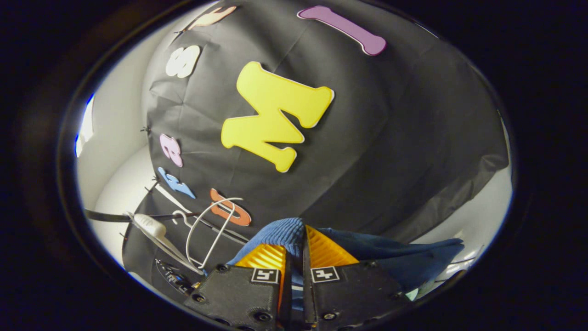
point (277, 97) range from camera (inches): 14.9
point (266, 116)–point (277, 97) distance (inches): 3.0
point (268, 149) vs point (281, 196) farther: point (281, 196)
